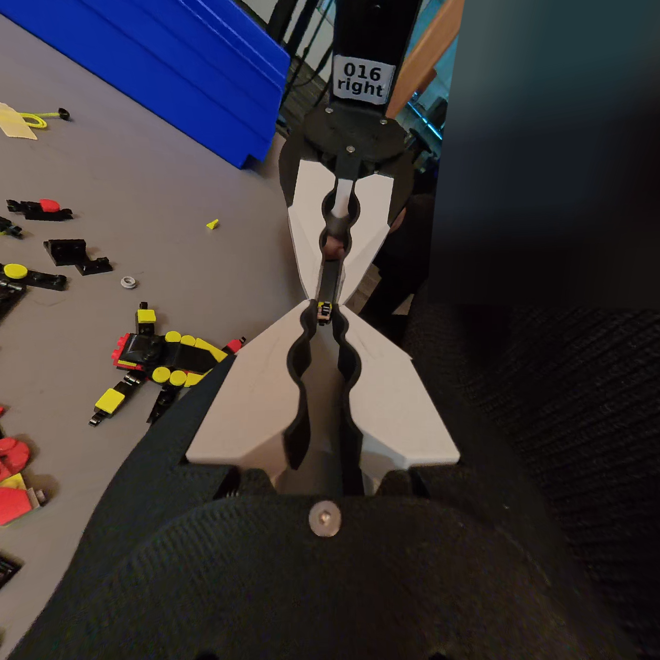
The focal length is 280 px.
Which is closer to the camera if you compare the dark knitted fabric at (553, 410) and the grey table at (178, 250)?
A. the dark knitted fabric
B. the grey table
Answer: A.
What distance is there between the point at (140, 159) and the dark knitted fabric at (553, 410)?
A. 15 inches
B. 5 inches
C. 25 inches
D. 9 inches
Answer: A.
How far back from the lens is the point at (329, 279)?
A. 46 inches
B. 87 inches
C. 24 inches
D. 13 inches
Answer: D.
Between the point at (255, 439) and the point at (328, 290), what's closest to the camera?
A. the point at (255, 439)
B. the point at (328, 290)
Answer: A.
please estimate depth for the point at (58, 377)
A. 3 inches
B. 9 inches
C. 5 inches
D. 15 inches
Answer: C.
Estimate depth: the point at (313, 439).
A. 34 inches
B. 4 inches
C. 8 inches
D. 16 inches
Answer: C.
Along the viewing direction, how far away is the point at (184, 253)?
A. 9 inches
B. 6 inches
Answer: A.
